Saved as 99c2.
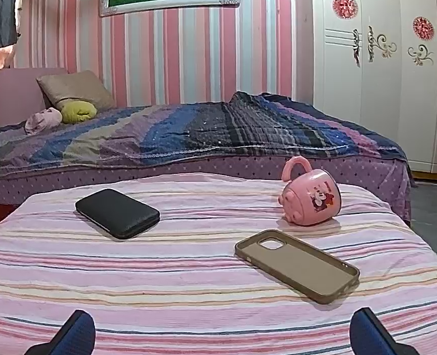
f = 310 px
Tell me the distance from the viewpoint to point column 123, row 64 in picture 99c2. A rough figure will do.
approx. 2824 millimetres
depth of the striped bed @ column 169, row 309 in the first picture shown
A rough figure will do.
approx. 280 millimetres
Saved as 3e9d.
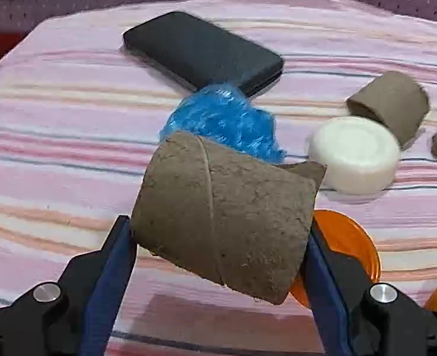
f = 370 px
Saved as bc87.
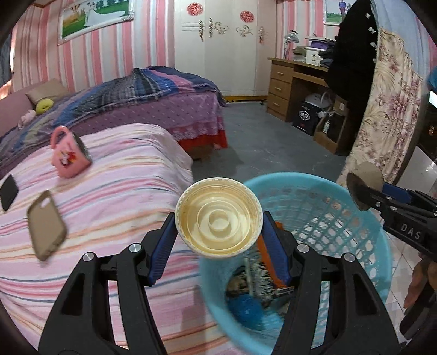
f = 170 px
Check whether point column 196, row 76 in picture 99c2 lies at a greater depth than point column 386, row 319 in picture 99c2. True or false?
true
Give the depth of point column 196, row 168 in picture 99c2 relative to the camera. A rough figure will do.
approx. 1021 millimetres
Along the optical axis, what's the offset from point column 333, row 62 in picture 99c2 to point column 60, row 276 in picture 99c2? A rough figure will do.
approx. -1869 millimetres
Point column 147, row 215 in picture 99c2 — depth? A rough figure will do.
approx. 457 millimetres
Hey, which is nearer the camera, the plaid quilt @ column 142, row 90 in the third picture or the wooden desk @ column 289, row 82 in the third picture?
the plaid quilt
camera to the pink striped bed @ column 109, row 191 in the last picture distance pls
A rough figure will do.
approx. 202 millimetres
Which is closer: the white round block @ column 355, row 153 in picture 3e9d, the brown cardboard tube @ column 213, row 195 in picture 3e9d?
the brown cardboard tube
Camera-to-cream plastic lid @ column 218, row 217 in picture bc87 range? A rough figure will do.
approx. 124 millimetres
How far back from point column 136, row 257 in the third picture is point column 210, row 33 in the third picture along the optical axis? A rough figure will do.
approx. 1555 millimetres
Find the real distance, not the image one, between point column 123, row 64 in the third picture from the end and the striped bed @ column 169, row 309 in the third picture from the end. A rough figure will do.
approx. 2960 millimetres
